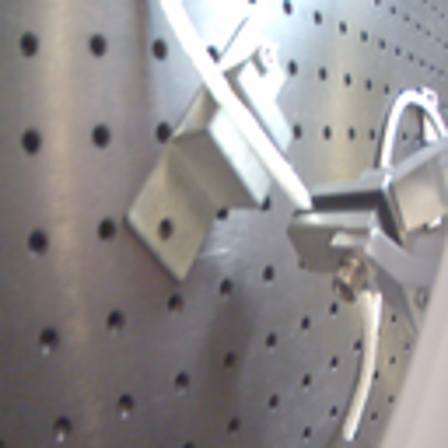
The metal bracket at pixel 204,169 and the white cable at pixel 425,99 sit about twenty-one centimetres from each other.
